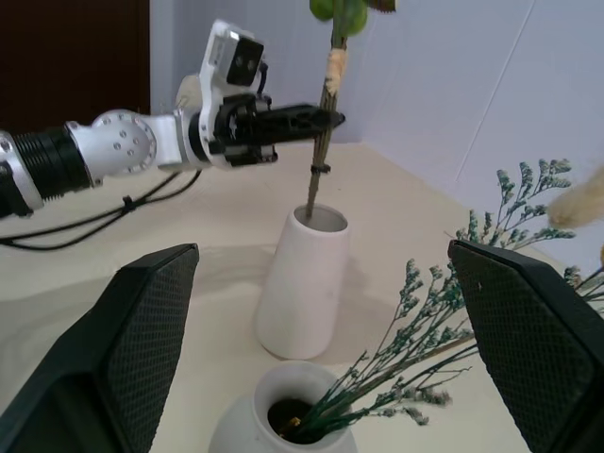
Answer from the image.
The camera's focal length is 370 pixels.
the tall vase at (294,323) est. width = 2.7 inches
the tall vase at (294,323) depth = 13.2 inches
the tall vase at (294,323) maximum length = 5.8 inches
